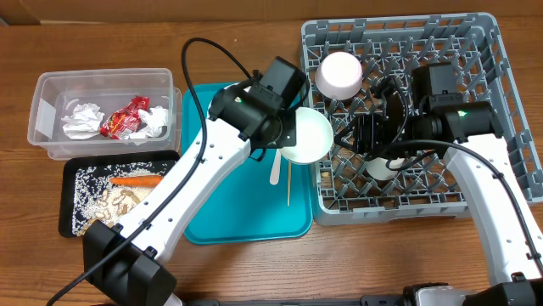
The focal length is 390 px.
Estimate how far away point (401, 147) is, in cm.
63.1
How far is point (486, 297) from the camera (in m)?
0.430
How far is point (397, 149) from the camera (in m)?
0.639
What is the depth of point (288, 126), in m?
0.664
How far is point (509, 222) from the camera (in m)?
0.433
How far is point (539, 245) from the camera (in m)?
0.419
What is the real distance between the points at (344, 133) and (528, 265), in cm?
35.9
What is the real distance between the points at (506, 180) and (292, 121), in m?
0.330
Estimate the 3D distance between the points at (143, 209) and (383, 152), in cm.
40.2
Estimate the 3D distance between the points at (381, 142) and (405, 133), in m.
0.046
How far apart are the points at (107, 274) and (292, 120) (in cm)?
36.8
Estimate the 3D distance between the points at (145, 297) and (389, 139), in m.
0.436
